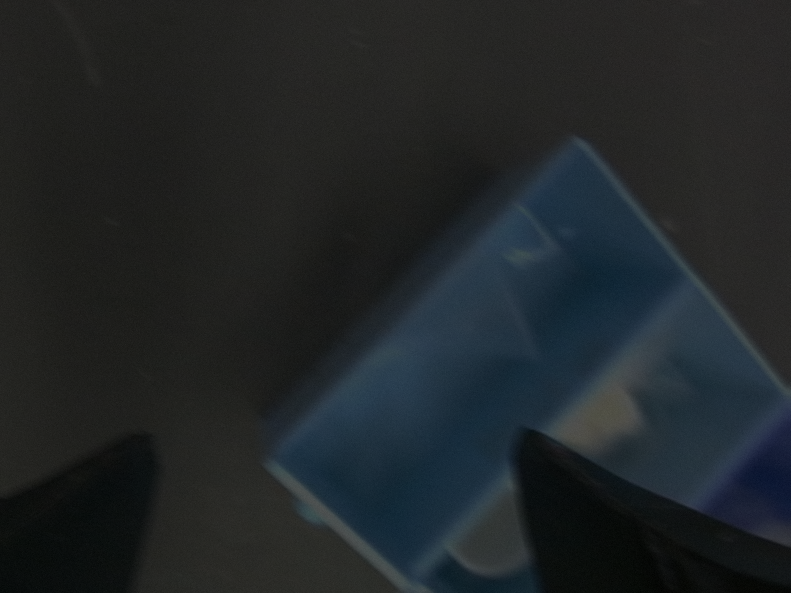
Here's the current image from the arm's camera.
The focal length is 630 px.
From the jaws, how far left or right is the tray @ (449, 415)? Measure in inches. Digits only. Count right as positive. +2.3
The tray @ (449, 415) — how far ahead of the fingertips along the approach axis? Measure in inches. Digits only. 4.0
